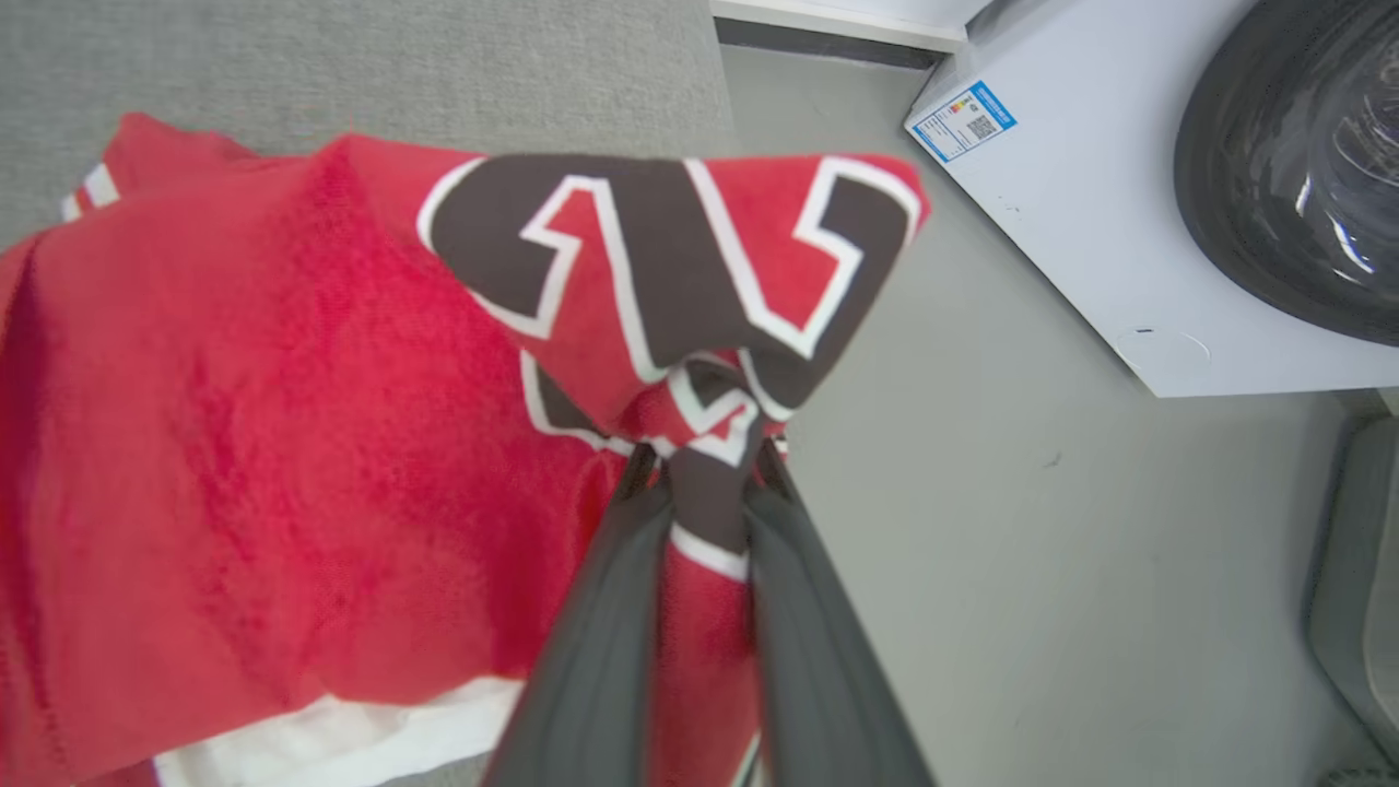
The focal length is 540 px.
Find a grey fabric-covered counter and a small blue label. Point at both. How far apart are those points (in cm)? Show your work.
Grey fabric-covered counter: pixel (384, 54), depth ≈ 16.8 cm
Small blue label: pixel (963, 121), depth ≈ 71.8 cm
Gap in the image plane ≈ 52.5 cm
Depth gap = 71.8 − 16.8 = 55.0 cm
Distance = √(gap in the image plane² + depth gap²) = √(52.5² + 55.0²) = 76.0 cm
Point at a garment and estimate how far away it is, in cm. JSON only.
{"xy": [272, 436], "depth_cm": 13.0}
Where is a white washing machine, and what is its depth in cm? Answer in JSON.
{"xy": [1093, 220], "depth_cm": 72.8}
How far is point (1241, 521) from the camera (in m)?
0.847
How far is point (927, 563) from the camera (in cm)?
72.7
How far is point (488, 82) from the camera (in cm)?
18.2
